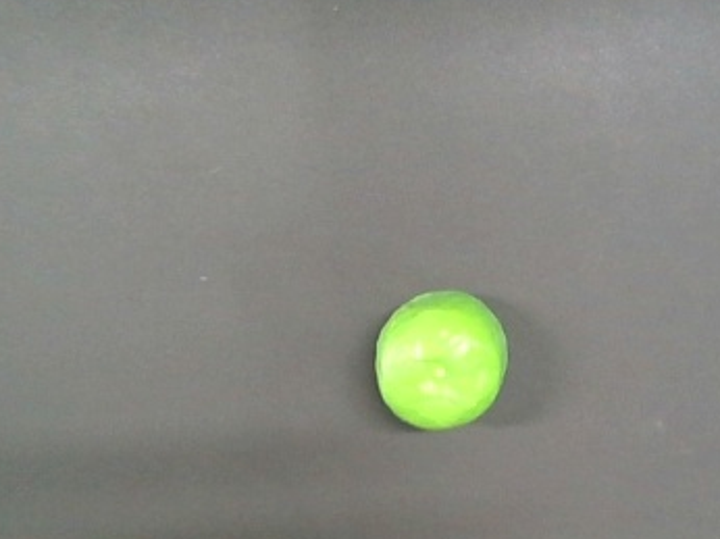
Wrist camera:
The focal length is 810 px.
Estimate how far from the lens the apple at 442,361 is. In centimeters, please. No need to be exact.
42 cm
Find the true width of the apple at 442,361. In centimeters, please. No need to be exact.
7 cm
